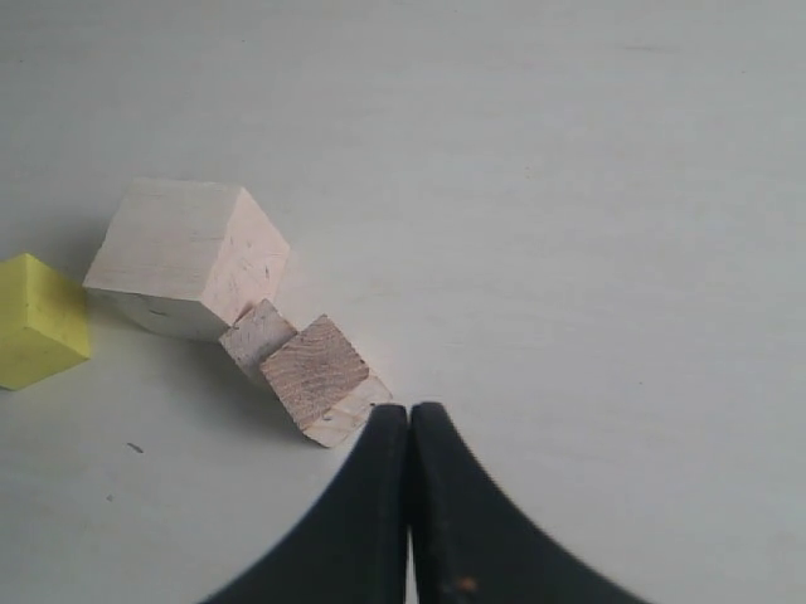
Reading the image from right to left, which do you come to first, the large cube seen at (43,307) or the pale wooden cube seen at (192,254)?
the pale wooden cube
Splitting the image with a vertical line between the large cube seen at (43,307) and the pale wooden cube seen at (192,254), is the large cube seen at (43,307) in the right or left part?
left
